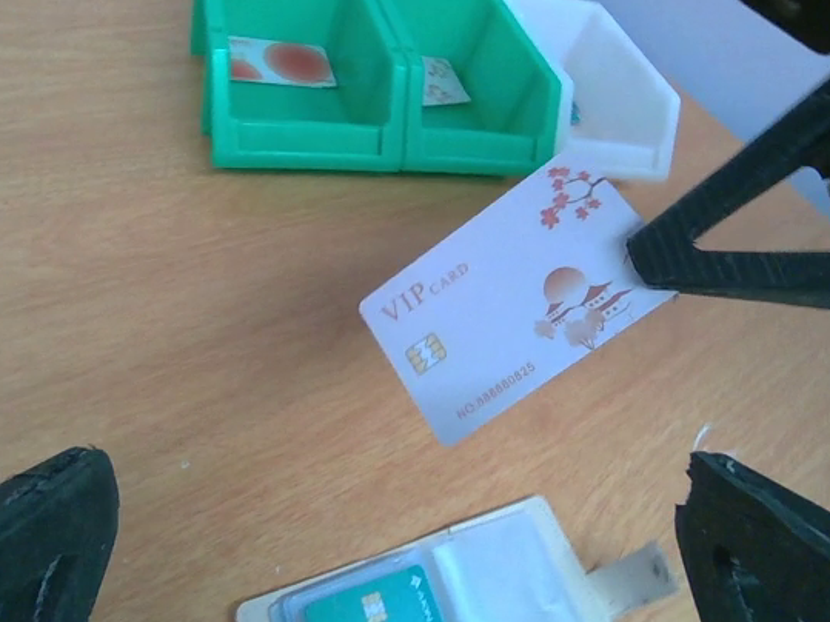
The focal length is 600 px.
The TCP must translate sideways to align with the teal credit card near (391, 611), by two millimetres to the left.
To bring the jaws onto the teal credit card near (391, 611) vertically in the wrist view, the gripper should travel one hundred sixty millimetres down.
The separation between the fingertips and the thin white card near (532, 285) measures ninety-six millimetres.
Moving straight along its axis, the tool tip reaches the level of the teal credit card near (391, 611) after eighty-nine millimetres.
